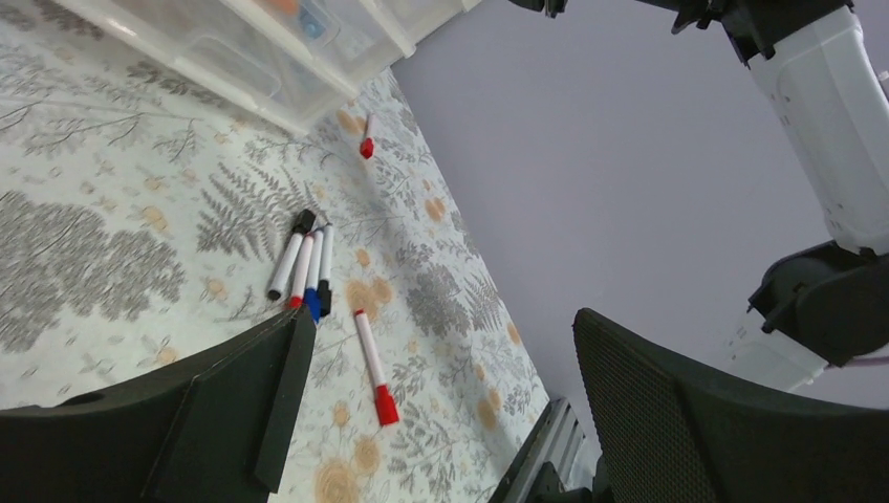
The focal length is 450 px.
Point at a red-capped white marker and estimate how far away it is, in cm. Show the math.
Position in the image: (387, 411)
Endpoints: (362, 310), (390, 424)
Span in the image = sqrt((390 - 362)^2 + (424 - 310)^2) = 117 px
Actual span: about 10.3 cm
Depth = focal length * actual span / span in the image = 450 * 10.3 / 117 = 39.6 cm
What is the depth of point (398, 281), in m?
0.512
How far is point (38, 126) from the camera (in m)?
0.254
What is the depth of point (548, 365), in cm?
82.6
